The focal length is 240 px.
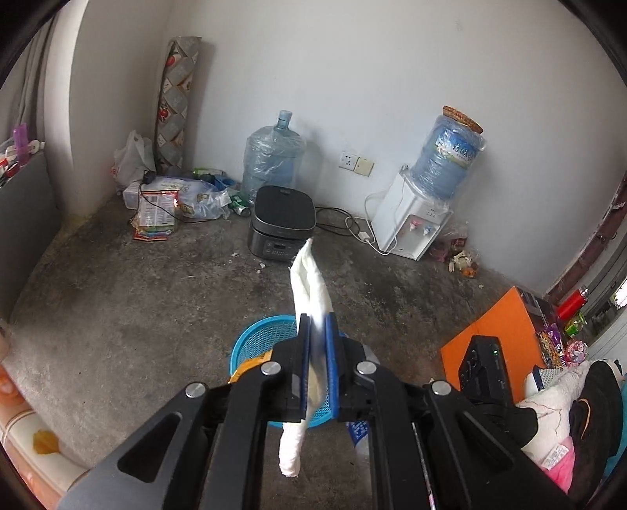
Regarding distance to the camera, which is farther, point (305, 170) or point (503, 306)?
point (305, 170)

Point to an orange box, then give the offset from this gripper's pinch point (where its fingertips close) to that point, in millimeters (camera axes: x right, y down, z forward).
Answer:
(499, 318), offset (609, 143, 473)

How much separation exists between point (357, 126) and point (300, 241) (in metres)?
0.652

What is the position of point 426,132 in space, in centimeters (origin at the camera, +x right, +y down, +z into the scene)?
(56.3, -66.0, 98.1)

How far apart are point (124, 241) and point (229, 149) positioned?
27.61 inches

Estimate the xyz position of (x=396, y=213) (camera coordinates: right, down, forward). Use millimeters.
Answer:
(397, -246, 1101)

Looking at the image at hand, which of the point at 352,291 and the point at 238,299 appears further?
the point at 352,291

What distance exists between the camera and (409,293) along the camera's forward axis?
1.037m

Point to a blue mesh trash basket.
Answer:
[259, 341]

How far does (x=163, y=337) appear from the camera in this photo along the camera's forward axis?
1.885ft

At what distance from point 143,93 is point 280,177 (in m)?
0.898

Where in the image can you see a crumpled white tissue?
[310, 283]

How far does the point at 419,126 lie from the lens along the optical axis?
0.971m

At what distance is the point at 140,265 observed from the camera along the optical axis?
69.8cm

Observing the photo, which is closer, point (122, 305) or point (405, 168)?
point (122, 305)

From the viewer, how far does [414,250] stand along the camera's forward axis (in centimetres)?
119.7

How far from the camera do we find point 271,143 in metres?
0.875

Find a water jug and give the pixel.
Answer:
(272, 157)

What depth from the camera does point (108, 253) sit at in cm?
66.9

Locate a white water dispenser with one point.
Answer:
[415, 220]

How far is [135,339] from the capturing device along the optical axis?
1.742ft

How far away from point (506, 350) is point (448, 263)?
900mm

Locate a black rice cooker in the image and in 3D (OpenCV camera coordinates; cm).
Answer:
(282, 220), at (-10.5, -14.8, 79.9)
